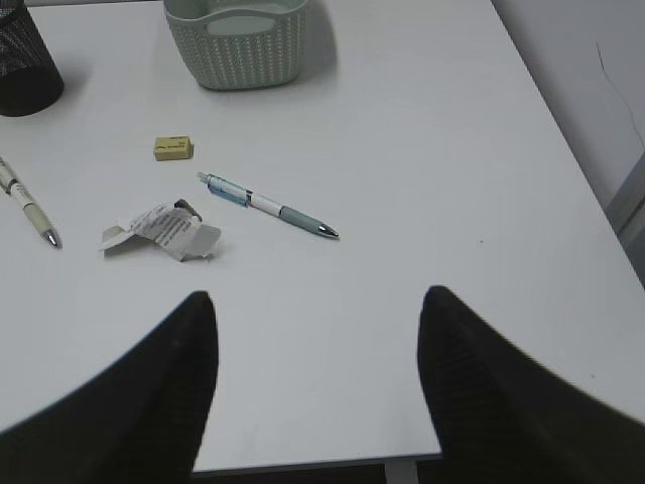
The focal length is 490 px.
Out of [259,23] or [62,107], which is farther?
[62,107]

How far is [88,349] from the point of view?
363 millimetres

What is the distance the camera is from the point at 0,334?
37.2 centimetres

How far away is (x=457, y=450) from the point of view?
0.317 feet

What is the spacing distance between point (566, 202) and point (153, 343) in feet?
1.411

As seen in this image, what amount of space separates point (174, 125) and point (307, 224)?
197mm

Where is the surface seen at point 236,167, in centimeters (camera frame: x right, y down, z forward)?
(-8.4, -5.3, 47.3)

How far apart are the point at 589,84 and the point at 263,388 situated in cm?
42.2

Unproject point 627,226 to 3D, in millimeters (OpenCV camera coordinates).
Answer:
(263, 3, 432)

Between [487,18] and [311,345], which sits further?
[487,18]

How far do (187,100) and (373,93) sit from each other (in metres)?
0.201

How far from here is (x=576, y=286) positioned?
1.276ft

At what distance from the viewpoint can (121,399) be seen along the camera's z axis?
75 millimetres

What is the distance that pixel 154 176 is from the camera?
46.8 centimetres

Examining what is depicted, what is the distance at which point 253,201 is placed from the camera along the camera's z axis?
0.439 meters

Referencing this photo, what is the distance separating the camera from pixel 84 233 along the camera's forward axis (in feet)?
1.405

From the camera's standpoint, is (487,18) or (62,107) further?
(487,18)

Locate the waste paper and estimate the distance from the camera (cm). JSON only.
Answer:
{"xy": [162, 228], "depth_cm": 39.2}

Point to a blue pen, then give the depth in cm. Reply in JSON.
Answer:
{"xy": [267, 205], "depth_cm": 43.5}
